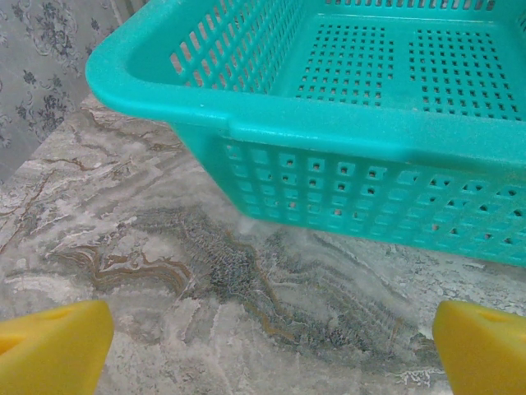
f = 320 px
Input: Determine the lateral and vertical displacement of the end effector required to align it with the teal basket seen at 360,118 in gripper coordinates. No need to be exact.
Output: right 0.02 m; up 0.05 m
